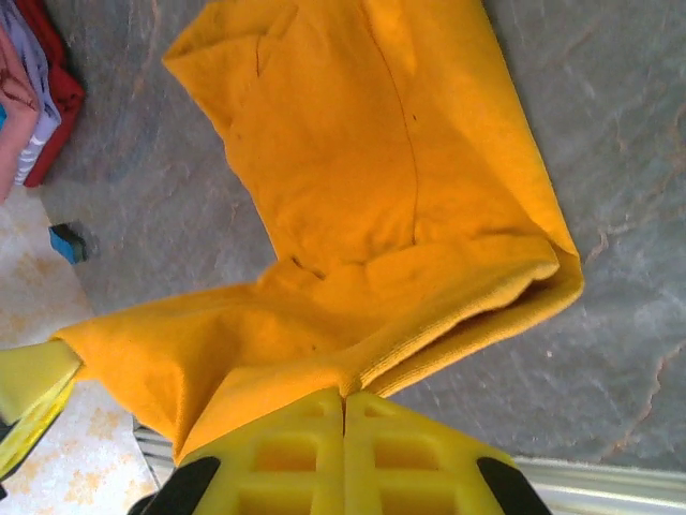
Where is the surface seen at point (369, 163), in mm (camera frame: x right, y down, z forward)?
(14, -59, 272)

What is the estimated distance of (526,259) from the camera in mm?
219

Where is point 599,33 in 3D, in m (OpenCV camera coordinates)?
(0.115, -0.100, 0.189)

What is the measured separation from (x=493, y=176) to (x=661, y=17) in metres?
0.093

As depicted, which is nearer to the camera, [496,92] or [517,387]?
[496,92]

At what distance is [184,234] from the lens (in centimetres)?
44.0

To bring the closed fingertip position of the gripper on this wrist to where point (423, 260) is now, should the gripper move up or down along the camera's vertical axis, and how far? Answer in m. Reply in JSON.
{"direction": "up", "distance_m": 0.031}

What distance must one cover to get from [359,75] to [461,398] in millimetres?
227

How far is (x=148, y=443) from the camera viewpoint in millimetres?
702

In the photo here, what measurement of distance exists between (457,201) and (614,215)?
80mm

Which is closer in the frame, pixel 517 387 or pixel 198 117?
pixel 517 387

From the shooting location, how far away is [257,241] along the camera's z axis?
0.374m

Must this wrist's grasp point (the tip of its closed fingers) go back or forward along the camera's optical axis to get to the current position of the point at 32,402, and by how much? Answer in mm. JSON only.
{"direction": "forward", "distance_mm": 88}

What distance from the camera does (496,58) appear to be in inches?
8.27

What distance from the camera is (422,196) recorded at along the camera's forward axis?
258mm

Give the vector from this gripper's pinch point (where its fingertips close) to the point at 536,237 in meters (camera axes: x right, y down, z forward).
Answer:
(0.101, -0.044, 0.130)

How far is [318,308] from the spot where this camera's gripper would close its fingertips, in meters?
0.190

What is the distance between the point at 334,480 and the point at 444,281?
0.660ft

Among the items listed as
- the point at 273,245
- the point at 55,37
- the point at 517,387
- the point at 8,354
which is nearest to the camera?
the point at 8,354

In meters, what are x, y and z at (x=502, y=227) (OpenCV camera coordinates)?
(0.087, -0.015, 0.235)

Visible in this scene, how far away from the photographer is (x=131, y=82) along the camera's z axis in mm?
412

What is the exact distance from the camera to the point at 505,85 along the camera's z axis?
21.0 cm

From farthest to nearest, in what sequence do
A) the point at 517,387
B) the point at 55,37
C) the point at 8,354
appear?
the point at 55,37, the point at 517,387, the point at 8,354

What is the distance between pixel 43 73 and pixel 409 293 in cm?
46.2

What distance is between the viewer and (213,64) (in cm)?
30.5

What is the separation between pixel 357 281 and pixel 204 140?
199mm

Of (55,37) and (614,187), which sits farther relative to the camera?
(55,37)
